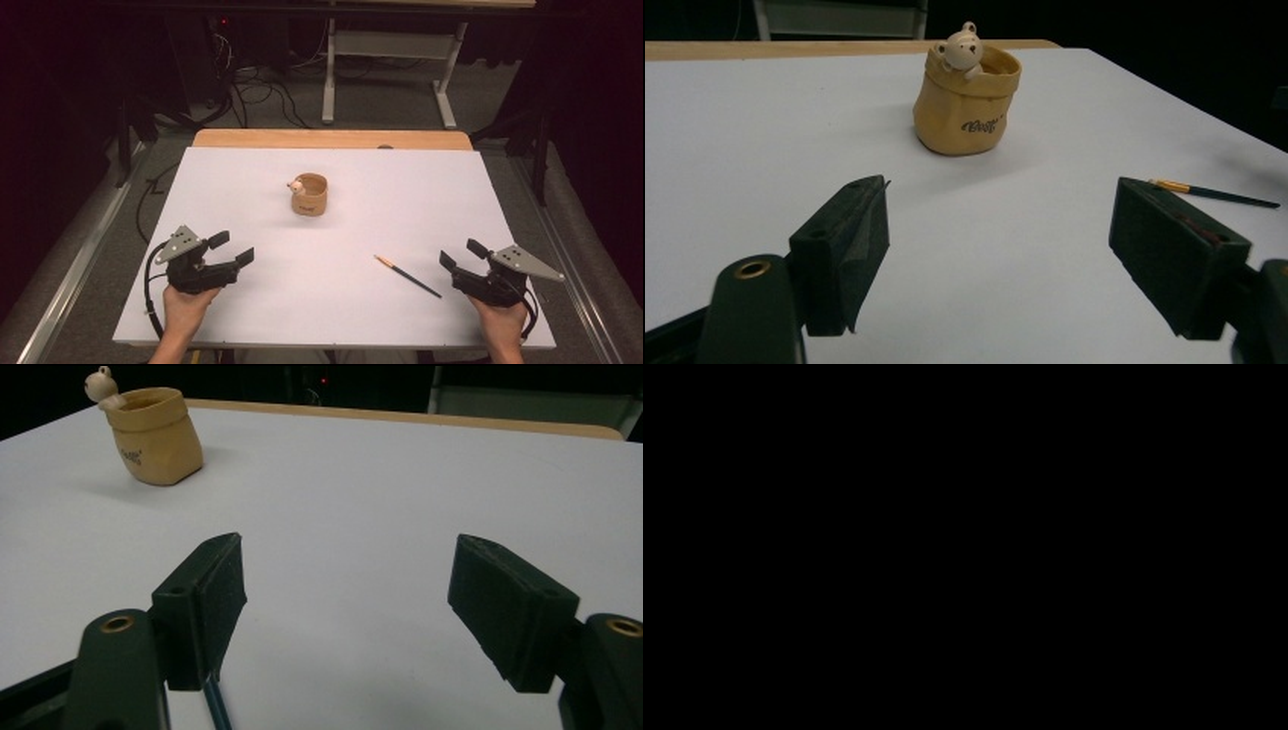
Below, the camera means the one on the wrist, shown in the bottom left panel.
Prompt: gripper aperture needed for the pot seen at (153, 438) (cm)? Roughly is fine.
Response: 8 centimetres

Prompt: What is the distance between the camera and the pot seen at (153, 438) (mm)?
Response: 304 millimetres

